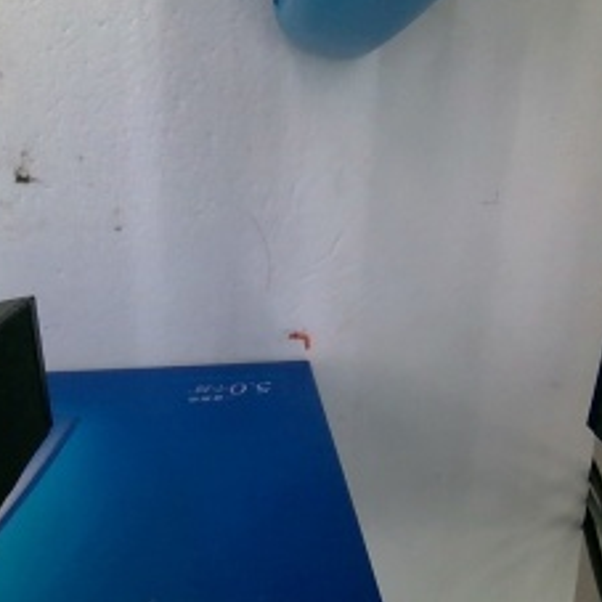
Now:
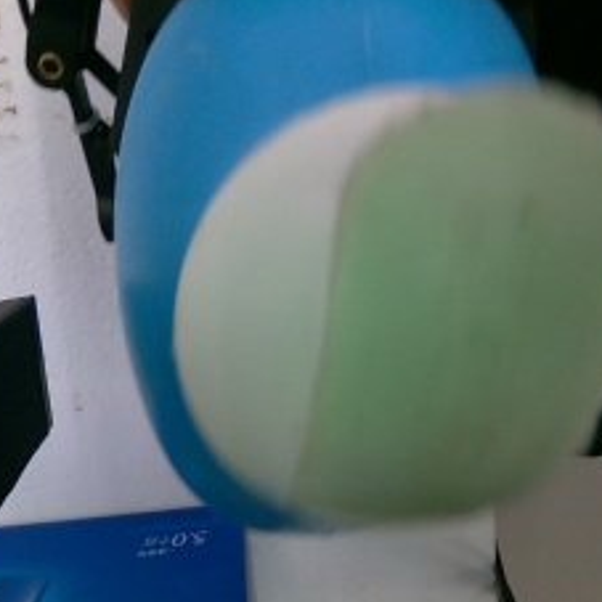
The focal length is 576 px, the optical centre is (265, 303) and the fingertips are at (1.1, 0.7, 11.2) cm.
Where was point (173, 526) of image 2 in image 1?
[229, 377]
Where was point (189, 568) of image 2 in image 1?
[255, 412]
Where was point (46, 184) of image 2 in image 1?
out of view
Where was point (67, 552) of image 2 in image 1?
[100, 396]
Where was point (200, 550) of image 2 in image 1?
[264, 397]
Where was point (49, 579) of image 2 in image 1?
[79, 417]
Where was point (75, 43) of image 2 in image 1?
out of view
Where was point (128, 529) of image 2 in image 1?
[174, 378]
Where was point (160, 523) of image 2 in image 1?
[213, 374]
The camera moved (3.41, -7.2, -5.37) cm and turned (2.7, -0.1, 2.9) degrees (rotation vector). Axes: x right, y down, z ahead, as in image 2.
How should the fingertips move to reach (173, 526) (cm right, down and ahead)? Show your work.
Match in image 1: (229, 377)
Lens distortion: small
Without the rotation = (229, 377) rotated by (-2.7, 0.1, -2.9) degrees = (234, 406)
Disparity in y = 406 − 526 = -120 px
Pixels from centre = 406 − 303 = 103 px
Depth = (focal length × move down − pixels from centre × move ahead) ÷ disparity = (576 × (-7.2) − 103 × (-5.37)) ÷ (-120) = (-4147.2 − (-553.11)) ÷ (-120) = -3594.09 ÷ (-120) = 30.0 cm
Right of the camera = (x − centre x) × depth ÷ focal length = (173 − 265) × 30.0 ÷ 576 = -4.8 cm
Down from the camera = (y − centre y) × depth ÷ focal length = (526 − 303) × 30.0 ÷ 576 = 11.6 cm
From the fingertips = (right, down, depth) − fingertips = (-4.8, 11.6, 30.0) − (1.1, 0.7, 11.2) = (-5.9, 10.9, 18.8) cm
If I closed now, would that point be between the fingertips? no
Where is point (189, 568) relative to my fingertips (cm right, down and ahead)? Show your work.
Match in image 1: (255, 412)
Lens distortion: small
Without the rotation = (255, 412) rotated by (-2.7, 0.1, -2.9) degrees = (262, 441)
Disparity in y = 441 − 568 = -127 px
Pixels from centre = 441 − 303 = 138 px
Depth = (focal length × move down − pixels from centre × move ahead) ÷ disparity = (576 × (-7.2) − 138 × (-5.37)) ÷ (-127) = (-4147.2 − (-741.06)) ÷ (-127) = -3406.14 ÷ (-127) = 26.8 cm
Right of the camera = (x − centre x) × depth ÷ focal length = (189 − 265) × 26.8 ÷ 576 = -3.5 cm
Down from the camera = (y − centre y) × depth ÷ focal length = (568 − 303) × 26.8 ÷ 576 = 12.3 cm
From the fingertips = (right, down, depth) − fingertips = (-3.5, 12.3, 26.8) − (1.1, 0.7, 11.2) = (-4.6, 11.6, 15.6) cm
If I closed now, would that point be between the fingertips? no
